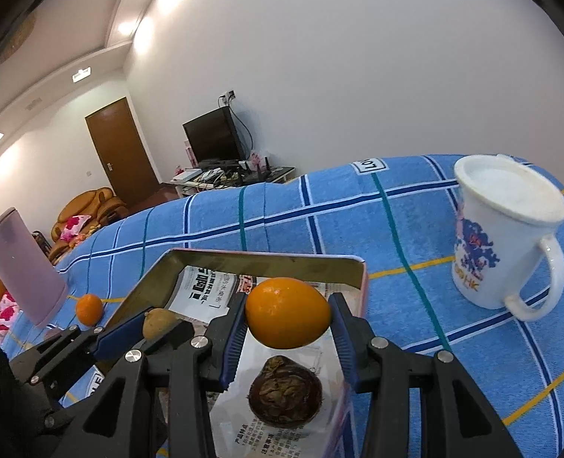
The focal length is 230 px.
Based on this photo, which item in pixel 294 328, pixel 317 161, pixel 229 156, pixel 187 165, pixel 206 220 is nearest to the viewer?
pixel 294 328

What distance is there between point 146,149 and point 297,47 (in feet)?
12.361

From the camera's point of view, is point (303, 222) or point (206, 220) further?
point (206, 220)

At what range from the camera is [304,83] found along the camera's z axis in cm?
110.3

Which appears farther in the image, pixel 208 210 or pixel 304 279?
pixel 208 210

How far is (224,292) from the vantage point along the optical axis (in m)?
0.211

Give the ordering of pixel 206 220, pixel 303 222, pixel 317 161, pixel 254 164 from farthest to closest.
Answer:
pixel 254 164 → pixel 317 161 → pixel 206 220 → pixel 303 222

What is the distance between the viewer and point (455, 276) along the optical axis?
149 millimetres

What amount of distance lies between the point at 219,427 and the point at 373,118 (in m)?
1.208

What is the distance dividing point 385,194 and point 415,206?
0.033m

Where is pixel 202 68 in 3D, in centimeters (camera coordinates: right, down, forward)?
(-68.4, -139.0, 152.7)

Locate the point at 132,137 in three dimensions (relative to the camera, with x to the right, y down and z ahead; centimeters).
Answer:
(-280.3, -175.1, 338.8)

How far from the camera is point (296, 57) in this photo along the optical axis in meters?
1.022

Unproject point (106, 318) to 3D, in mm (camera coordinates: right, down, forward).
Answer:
(-237, 116, 221)

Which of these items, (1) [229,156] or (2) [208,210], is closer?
(2) [208,210]

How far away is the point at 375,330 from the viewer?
0.146m

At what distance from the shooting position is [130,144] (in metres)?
3.401

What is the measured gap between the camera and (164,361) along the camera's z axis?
0.067m

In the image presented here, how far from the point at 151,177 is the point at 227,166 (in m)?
3.024

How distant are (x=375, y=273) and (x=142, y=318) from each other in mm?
191

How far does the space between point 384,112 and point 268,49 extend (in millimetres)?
810

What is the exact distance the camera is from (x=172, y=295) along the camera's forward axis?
22.7 centimetres

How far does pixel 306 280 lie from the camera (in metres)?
0.187
